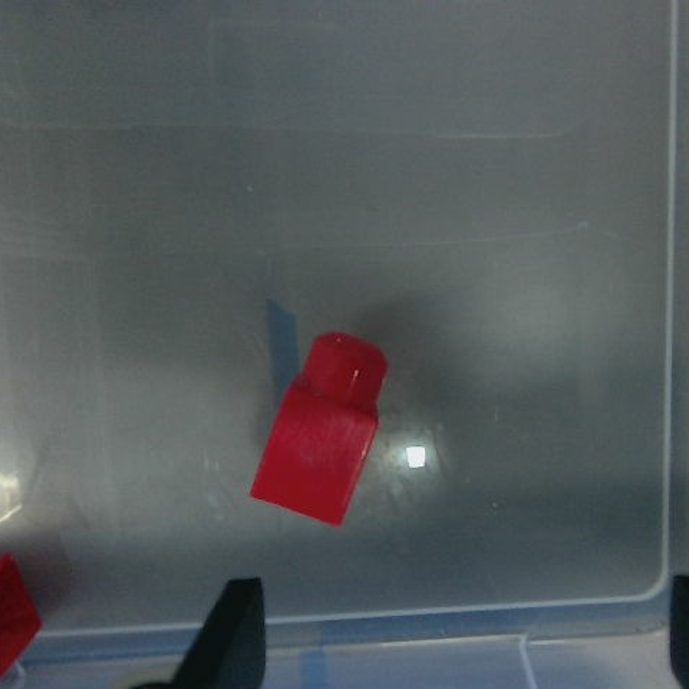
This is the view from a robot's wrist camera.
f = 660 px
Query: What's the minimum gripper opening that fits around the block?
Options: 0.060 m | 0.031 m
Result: 0.031 m
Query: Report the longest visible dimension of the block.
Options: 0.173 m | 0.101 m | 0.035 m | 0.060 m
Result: 0.060 m
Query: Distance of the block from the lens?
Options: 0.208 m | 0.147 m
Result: 0.208 m
